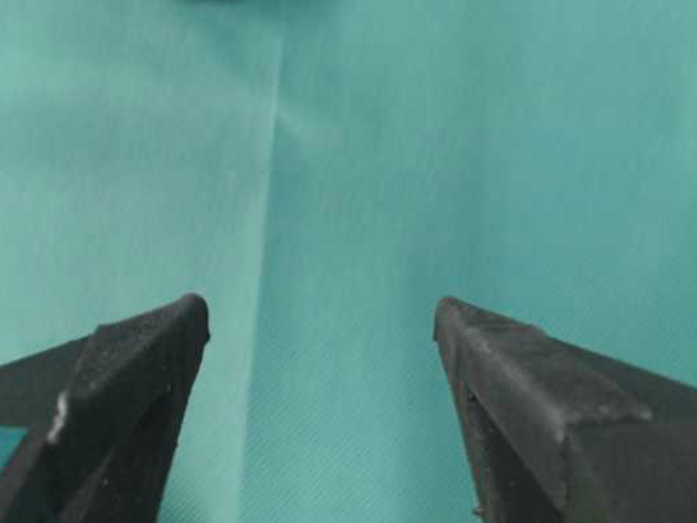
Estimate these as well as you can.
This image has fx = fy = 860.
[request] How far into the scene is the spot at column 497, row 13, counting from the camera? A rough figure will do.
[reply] About 24 cm
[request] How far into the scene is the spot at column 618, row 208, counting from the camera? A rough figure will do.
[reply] About 23 cm
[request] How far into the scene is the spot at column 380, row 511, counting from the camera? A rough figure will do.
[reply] About 22 cm
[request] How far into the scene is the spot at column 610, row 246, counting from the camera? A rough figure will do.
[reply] About 23 cm
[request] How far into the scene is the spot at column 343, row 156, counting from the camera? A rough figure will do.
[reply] About 23 cm
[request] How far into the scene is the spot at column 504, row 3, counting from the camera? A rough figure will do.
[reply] About 24 cm
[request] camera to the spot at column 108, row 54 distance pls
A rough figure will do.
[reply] About 24 cm
